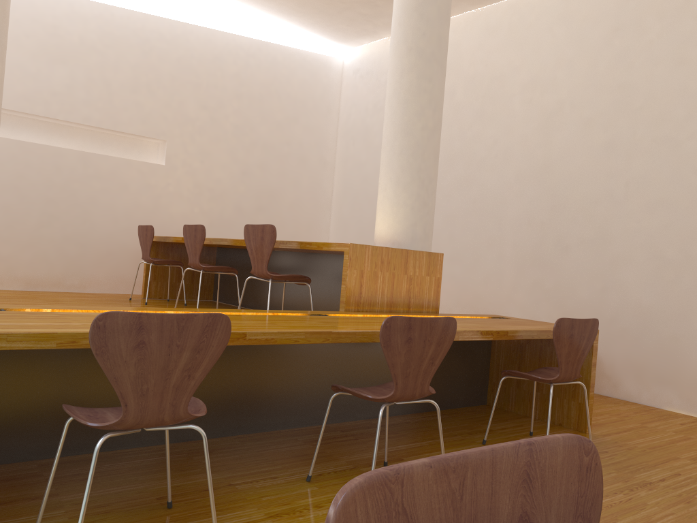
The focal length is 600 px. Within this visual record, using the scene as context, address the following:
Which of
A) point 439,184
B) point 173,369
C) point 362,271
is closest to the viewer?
point 173,369

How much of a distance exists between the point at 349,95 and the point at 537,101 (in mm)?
2857

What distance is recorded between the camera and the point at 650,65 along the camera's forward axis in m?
4.66

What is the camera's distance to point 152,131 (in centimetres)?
630

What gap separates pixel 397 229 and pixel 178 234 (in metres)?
3.15

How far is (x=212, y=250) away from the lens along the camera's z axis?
6230 millimetres

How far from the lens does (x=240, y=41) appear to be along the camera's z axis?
22.6ft

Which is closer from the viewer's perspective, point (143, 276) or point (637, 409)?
point (637, 409)

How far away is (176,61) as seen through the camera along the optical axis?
6.43 m

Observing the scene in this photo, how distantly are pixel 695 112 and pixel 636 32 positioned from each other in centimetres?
86

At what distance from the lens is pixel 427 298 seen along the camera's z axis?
3742mm

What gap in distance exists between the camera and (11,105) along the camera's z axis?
5.50 metres

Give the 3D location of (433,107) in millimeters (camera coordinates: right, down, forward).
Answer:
(603, -1097, 4294)

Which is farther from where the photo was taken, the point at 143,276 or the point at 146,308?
the point at 143,276

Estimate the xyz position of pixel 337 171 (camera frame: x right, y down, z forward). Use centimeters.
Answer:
(-14, -115, 773)

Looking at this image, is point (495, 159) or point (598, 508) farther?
point (495, 159)

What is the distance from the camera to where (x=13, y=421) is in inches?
90.8

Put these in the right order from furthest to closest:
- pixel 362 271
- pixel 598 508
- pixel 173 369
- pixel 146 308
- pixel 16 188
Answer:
1. pixel 16 188
2. pixel 362 271
3. pixel 146 308
4. pixel 173 369
5. pixel 598 508

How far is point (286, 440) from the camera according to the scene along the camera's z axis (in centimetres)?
289

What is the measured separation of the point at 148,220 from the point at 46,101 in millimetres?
1466

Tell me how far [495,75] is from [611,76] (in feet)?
3.99

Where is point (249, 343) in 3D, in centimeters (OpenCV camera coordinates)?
(-34, 29, 210)

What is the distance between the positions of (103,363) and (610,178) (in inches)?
173
